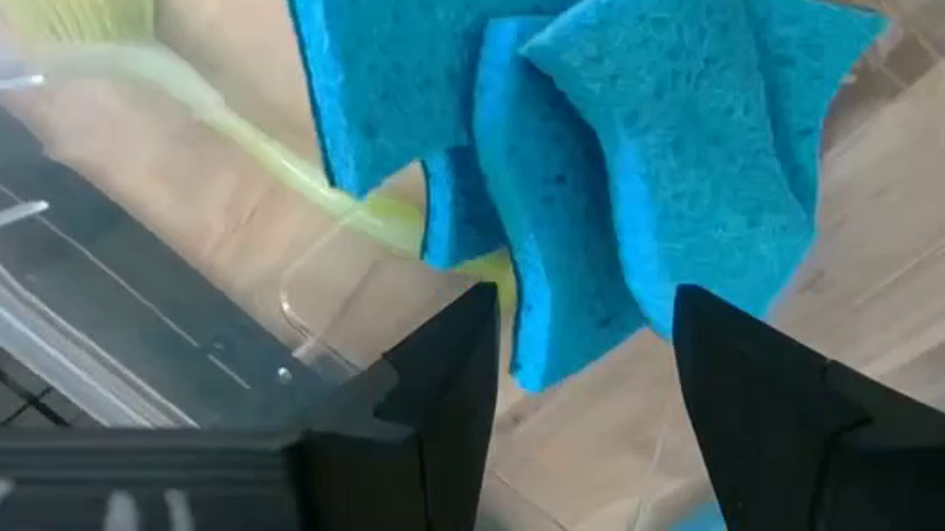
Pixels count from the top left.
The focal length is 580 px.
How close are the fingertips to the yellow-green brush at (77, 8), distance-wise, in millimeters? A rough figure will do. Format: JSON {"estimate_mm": 298}
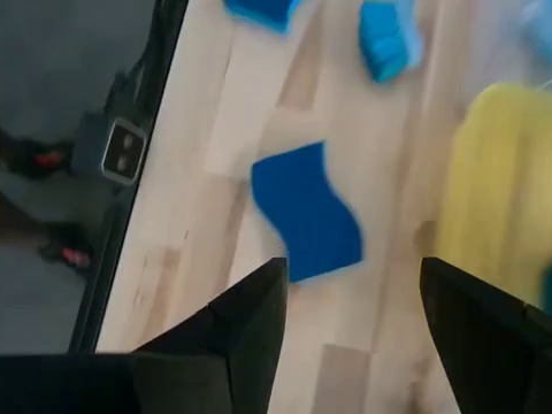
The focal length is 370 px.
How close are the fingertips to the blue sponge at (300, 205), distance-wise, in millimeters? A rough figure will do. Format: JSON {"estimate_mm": 201}
